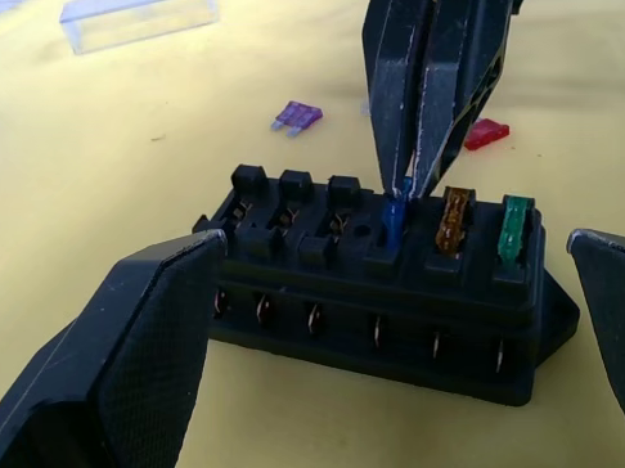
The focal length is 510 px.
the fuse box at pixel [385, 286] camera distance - 124 millimetres.
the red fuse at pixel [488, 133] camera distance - 201 millimetres.
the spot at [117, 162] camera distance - 241 millimetres.
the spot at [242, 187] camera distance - 157 millimetres.
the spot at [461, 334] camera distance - 123 millimetres.
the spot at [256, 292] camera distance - 142 millimetres.
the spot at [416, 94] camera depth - 117 millimetres.
